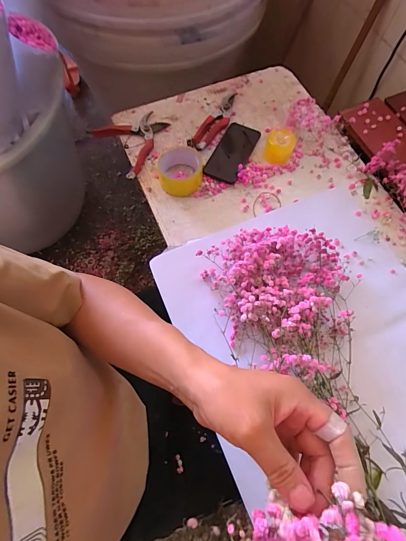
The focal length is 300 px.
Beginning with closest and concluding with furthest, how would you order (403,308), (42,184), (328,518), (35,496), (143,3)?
(328,518), (35,496), (403,308), (143,3), (42,184)

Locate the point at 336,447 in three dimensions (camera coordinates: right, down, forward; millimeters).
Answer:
(97, 129, 219)

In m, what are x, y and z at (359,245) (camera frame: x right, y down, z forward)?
(0.309, -0.049, 0.594)

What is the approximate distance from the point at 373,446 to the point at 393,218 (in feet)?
1.417

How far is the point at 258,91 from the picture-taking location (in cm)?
75.9

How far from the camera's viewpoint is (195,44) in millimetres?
831

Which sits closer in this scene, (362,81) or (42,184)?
(362,81)

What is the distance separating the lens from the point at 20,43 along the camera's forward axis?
640mm

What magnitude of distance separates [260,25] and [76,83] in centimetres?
121.7

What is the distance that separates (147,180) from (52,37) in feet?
1.378

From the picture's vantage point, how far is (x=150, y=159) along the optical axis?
2.216 ft

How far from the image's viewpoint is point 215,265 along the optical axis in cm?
54.5

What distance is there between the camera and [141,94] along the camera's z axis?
95.4 centimetres

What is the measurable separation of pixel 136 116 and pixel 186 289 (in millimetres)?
467

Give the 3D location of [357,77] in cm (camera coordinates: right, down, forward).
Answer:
(48.0, -59.9, 93.3)

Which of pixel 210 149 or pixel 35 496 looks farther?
pixel 210 149

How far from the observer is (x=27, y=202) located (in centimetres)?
119.9

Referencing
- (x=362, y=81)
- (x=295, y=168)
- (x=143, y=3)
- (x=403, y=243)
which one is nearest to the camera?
(x=403, y=243)

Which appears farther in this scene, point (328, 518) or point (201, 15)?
point (201, 15)

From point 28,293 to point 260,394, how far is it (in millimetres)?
238

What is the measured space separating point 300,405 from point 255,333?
29.3 cm

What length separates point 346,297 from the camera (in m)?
0.543

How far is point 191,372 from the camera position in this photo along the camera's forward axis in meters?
0.258
